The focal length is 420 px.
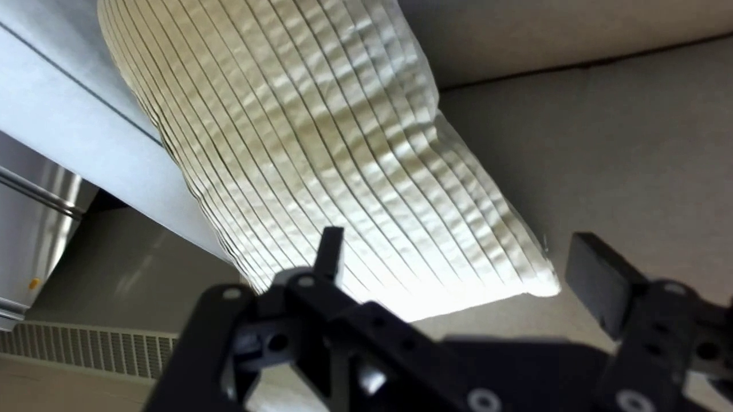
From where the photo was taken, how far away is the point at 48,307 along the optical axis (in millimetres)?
1179

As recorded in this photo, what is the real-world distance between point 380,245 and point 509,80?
9.55 inches

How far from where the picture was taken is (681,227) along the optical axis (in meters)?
0.306

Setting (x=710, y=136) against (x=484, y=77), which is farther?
(x=484, y=77)

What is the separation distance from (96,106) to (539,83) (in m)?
0.465

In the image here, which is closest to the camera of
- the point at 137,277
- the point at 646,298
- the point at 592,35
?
the point at 646,298

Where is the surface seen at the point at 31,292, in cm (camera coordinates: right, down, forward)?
(-91.1, 23.4, 113.5)

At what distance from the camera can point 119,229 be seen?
1.241 metres

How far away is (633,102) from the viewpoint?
1.166ft

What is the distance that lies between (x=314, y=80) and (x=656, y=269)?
277mm

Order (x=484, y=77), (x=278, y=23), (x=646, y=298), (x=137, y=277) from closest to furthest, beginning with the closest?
(x=646, y=298), (x=278, y=23), (x=484, y=77), (x=137, y=277)

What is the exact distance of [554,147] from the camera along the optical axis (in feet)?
1.221

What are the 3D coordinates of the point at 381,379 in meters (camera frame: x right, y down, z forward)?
(0.002, 0.034, 0.082)

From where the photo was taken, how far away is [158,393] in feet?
0.254

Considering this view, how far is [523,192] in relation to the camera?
0.370 meters

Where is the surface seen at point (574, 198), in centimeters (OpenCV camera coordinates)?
(17.0, -0.6, 34.8)

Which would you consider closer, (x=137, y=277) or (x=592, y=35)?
(x=592, y=35)

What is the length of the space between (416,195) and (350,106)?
2.88 inches

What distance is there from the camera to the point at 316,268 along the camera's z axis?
0.413 ft

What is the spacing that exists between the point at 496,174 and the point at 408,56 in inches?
6.26

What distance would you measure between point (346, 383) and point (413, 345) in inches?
0.95

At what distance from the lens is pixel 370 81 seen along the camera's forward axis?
0.896 feet

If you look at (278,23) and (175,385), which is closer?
(175,385)
